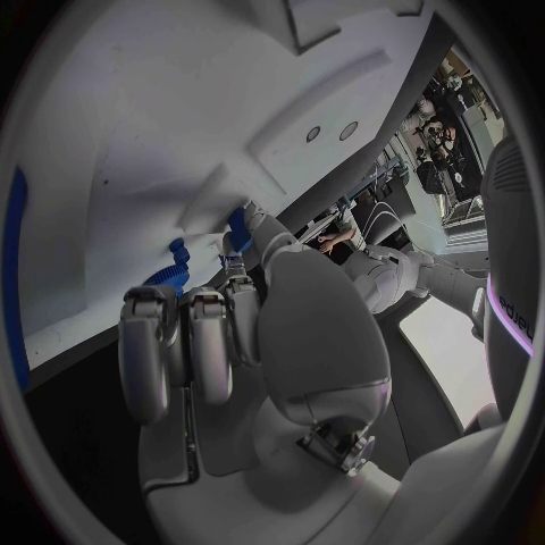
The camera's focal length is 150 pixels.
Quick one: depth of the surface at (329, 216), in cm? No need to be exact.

147 centimetres

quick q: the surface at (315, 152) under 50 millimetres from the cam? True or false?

False

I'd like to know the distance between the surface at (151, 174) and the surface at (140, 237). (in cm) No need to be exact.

4 centimetres

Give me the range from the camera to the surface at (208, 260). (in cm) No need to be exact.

21 centimetres

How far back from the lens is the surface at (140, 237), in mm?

77 millimetres

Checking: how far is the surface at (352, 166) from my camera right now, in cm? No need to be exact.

26 centimetres

